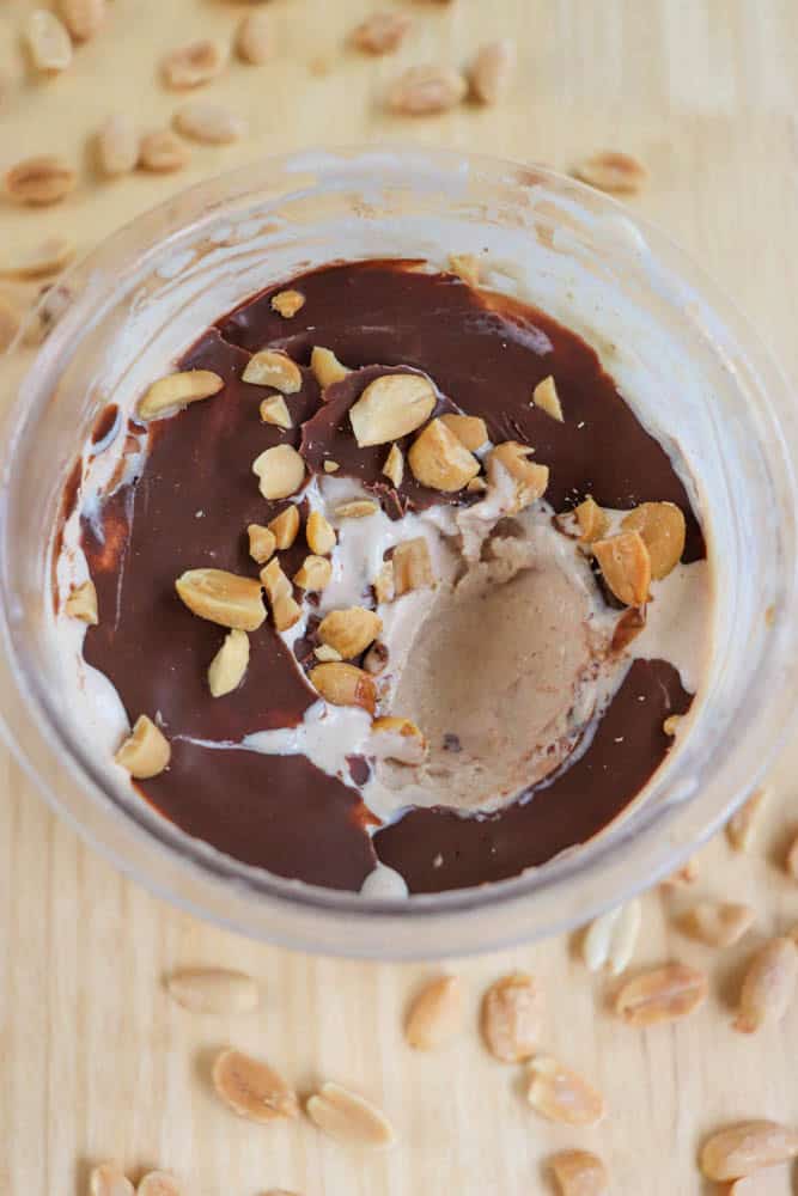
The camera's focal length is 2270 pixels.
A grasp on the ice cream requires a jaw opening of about 8.7 centimeters.
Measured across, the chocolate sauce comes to 8.5 centimeters.
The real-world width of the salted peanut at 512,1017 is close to 0.9 centimeters.
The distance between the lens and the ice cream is 32.7 centimeters.
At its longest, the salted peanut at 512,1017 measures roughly 1.3 centimeters.
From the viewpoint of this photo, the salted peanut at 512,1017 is 32.3 centimeters away.
